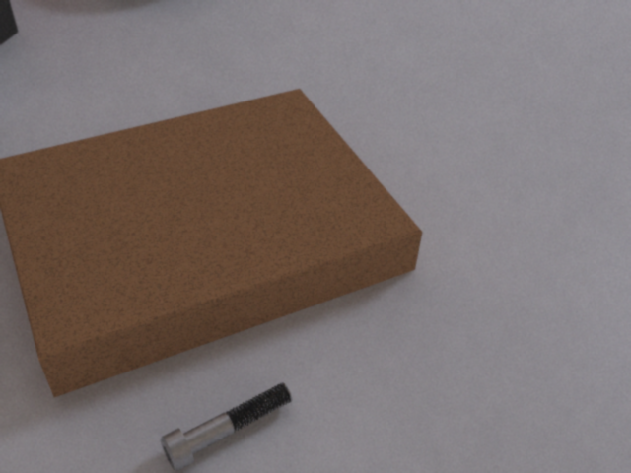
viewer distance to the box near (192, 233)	27.9cm
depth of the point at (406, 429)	24.6cm
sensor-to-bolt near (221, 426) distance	23.4cm
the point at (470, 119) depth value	38.7cm
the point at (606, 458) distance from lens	24.1cm
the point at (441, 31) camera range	46.0cm
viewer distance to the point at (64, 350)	23.7cm
